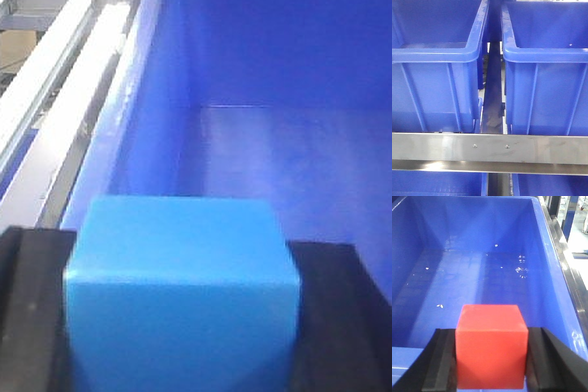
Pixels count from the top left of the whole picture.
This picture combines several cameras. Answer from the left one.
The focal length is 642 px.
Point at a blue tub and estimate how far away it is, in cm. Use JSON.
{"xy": [349, 158], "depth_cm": 59.5}
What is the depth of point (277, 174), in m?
0.58
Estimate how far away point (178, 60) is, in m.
0.60
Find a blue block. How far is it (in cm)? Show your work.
Pixel: (180, 328)
Endpoints: (69, 334), (293, 336)
Span in the image = √((293 − 69)² + (336 − 334)²) = 224 px
True span ≈ 3.1 cm
Depth = focal length × true span / span in the image = 642 × 3.1 / 224 = 8.9 cm
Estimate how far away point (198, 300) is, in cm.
8.7
